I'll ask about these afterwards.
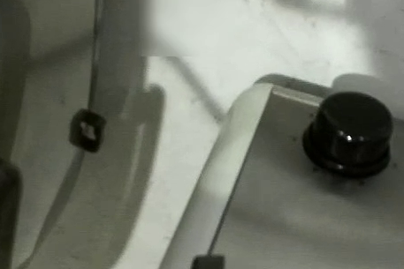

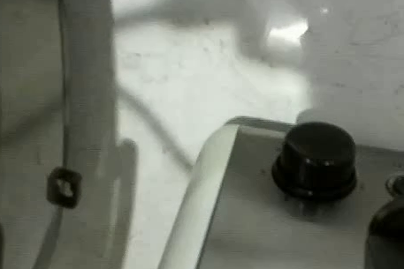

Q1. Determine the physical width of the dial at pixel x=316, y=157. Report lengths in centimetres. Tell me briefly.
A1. Around 2.8 centimetres across.

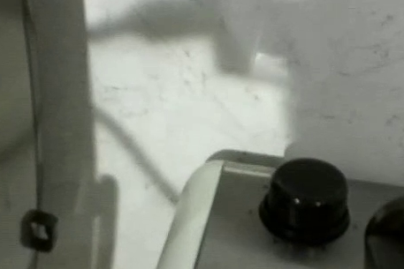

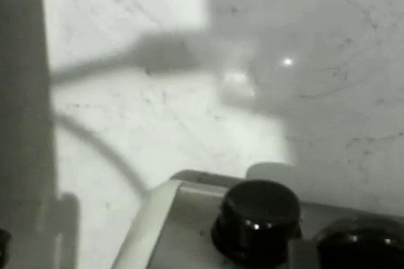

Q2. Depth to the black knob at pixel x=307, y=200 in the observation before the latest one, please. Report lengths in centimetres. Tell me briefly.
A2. About 20.0 centimetres from the camera.

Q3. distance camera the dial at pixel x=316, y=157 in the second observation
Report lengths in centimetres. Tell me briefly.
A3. Maybe 21.3 centimetres.

